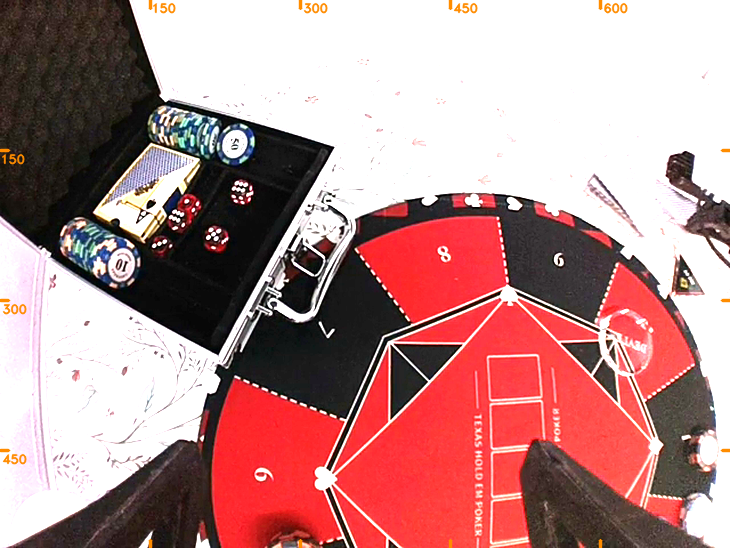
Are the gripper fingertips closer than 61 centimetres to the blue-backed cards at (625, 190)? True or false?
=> true
